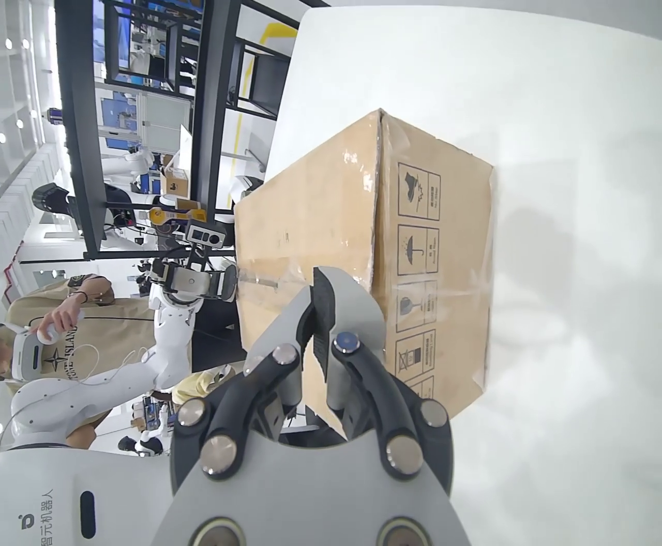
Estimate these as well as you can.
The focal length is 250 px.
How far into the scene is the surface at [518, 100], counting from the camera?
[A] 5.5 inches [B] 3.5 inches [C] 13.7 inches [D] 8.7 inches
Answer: D
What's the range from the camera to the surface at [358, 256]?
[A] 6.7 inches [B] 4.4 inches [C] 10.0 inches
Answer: A
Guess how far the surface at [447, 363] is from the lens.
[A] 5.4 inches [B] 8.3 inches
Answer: B
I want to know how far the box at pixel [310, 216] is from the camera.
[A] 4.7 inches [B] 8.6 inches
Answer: B
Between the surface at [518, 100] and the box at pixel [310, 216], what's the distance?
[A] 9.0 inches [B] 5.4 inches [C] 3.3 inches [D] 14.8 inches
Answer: A
